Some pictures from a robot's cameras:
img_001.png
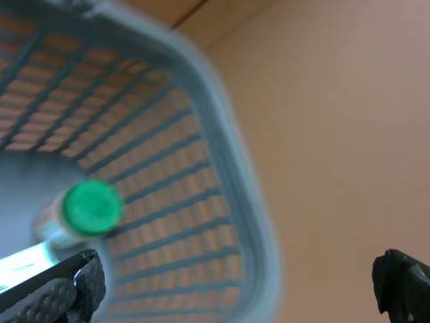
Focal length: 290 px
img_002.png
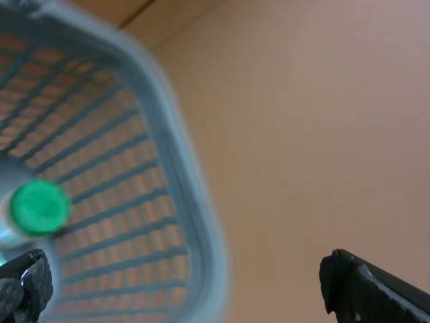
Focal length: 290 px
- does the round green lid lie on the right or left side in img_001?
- Left.
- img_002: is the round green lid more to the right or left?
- Left.
